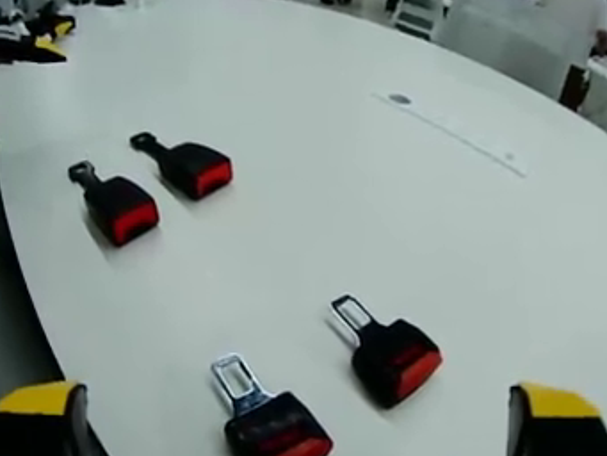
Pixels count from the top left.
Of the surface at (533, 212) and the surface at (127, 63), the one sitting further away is the surface at (127, 63).
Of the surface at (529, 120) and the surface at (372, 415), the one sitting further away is the surface at (529, 120).
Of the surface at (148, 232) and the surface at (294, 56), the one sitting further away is the surface at (294, 56).
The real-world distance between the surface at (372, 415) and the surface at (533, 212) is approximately 34.5cm.
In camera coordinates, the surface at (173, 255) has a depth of 29.5cm.
